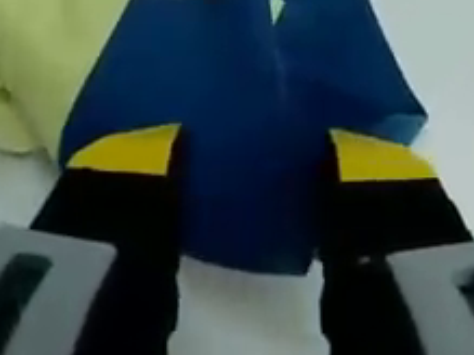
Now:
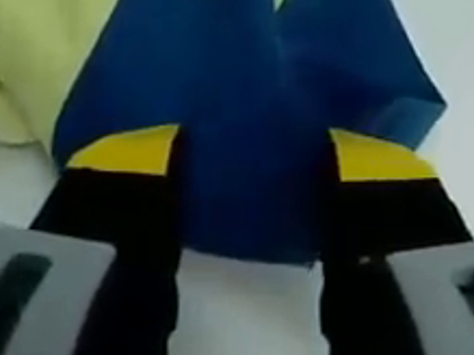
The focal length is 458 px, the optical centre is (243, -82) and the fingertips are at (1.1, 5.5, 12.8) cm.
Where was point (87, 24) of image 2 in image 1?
[91, 39]
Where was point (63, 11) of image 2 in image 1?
[68, 26]
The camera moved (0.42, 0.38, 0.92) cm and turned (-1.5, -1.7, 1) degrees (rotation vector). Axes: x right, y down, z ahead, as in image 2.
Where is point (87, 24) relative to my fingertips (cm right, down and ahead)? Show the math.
Same point in image 1: (91, 39)
Lens distortion: noticeable, but triangulation still works here
With the camera's turn undone = (91, 39) rotated by (1.5, 1.7, -1) degrees = (109, 28)
Parallax in x = 109 - 87 = 22 px
Pixels from centre = 109 - 243 = -134 px
Depth = (focal length * move right - pixels from centre * move ahead) / parallax = (458 * 0.42 - (-134) * 0.92) / 22 = (192.36 - (-123.28)) / 22 = 315.64 / 22 = 14.3 cm
Right of the camera ~ -5.2 cm
Down from the camera ~ 3.5 cm
Offset = (right, down, depth) - fingertips = (-5.2, 3.5, 14.3) - (1.1, 5.5, 12.8) = (-6.3, -2.0, 1.5) cm
Between the fingers? no
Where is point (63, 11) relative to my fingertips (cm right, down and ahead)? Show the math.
Same point in image 1: (68, 26)
Lens distortion: noticeable, but triangulation still works here
With the camera's turn undone = (68, 26) rotated by (1.5, 1.7, -1) degrees = (86, 15)
Parallax in x = 86 - 63 = 23 px
Pixels from centre = 86 - 243 = -157 px
Depth = (focal length * move right - pixels from centre * move ahead) / parallax = (458 * 0.42 - (-157) * 0.92) / 23 = (192.36 - (-144.44)) / 23 = 336.8 / 23 = 14.6 cm
Right of the camera ~ -6.1 cm
Down from the camera ~ 3.2 cm
Offset = (right, down, depth) - fingertips = (-6.1, 3.2, 14.6) - (1.1, 5.5, 12.8) = (-7.2, -2.3, 1.8) cm
Between the fingers? no
